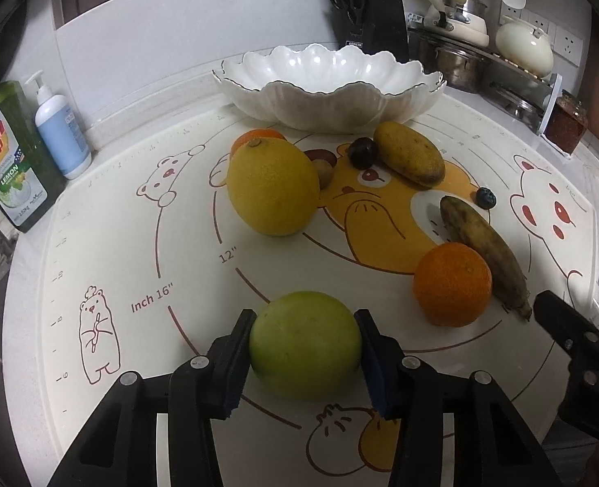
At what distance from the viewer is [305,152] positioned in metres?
0.200

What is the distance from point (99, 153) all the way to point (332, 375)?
1.443 feet

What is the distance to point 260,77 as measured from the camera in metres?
0.314

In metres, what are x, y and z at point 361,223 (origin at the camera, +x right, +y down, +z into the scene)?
(0.043, -0.014, 0.170)

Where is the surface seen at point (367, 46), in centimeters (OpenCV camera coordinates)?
(12.5, -37.6, 35.7)

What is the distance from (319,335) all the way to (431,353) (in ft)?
0.248

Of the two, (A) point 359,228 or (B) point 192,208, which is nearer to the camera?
(A) point 359,228

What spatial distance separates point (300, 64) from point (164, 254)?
0.359 meters

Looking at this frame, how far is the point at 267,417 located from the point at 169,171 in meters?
0.232

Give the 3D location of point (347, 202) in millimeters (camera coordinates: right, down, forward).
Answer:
(35, -30, 183)

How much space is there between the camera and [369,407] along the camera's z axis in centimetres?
9.9

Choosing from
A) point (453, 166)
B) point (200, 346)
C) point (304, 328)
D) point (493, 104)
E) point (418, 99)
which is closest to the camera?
point (304, 328)

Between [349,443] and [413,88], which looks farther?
[413,88]

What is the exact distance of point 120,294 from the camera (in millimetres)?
141

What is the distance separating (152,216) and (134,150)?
167 millimetres

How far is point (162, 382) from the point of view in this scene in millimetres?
66

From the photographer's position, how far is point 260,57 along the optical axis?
310 mm

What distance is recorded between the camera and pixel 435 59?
1.346 ft

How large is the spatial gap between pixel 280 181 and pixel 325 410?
4.51 inches

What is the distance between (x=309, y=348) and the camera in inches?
3.19

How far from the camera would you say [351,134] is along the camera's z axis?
0.247 meters

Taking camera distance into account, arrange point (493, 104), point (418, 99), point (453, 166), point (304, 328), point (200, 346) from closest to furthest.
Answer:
point (304, 328) < point (200, 346) < point (418, 99) < point (453, 166) < point (493, 104)

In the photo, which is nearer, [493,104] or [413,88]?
[413,88]
